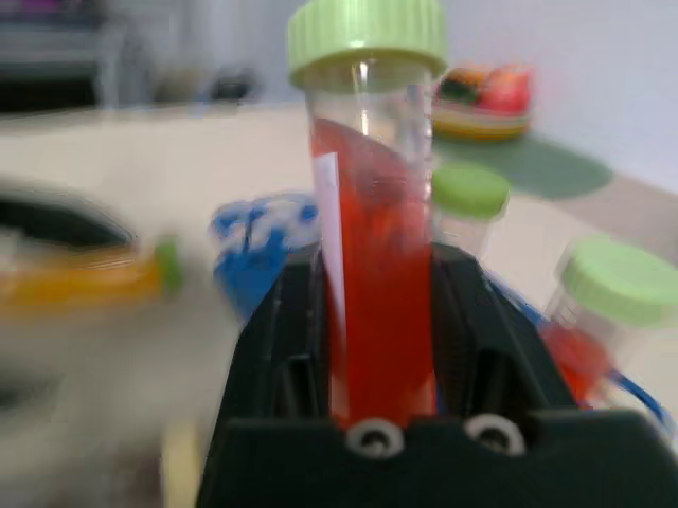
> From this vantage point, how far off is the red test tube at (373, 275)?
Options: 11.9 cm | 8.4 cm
8.4 cm
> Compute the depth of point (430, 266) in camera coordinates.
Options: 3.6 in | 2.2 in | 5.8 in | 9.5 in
3.6 in
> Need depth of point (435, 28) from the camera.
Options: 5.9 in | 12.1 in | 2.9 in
2.9 in
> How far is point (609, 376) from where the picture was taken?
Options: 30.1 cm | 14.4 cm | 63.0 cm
14.4 cm
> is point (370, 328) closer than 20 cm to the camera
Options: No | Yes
Yes
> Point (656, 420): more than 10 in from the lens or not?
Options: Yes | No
No
